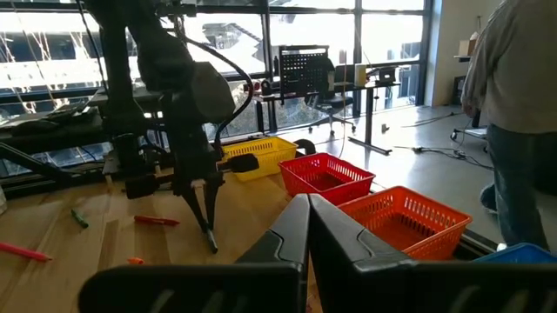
how far left or right do the fingers have to go to be in line with the orange bin at (x=419, y=225)
(in millimeters) Leave out the unit. Positive means left. Answer: -175
How far laterally do the gripper fingers have to travel to be aligned with the blue bin at (x=525, y=253)? (in millimeters) Leave out the unit. Positive means left. Answer: -251
Relative to the claw's center line in the wrist camera, how far up or down is the orange bin at (x=419, y=225)? (in millimeters) Leave out the unit. Positive means down. Answer: 169
For the hand to aim right at the blue bin at (x=525, y=253), up or down according to its camera? Answer: down
